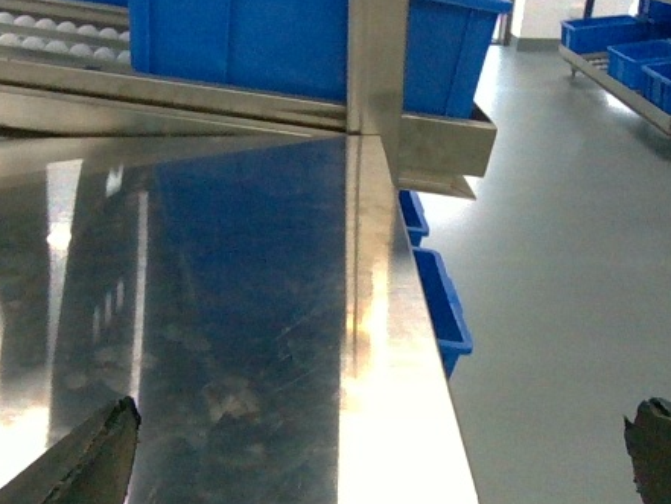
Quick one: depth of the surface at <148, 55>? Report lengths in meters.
0.794

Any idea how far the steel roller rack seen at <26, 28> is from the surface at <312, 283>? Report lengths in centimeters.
87.3

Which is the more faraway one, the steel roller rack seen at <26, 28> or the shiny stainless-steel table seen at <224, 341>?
steel roller rack

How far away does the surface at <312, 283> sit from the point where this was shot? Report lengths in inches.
17.4

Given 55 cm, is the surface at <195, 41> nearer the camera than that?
no

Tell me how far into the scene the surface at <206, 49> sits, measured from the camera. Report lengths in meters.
0.788

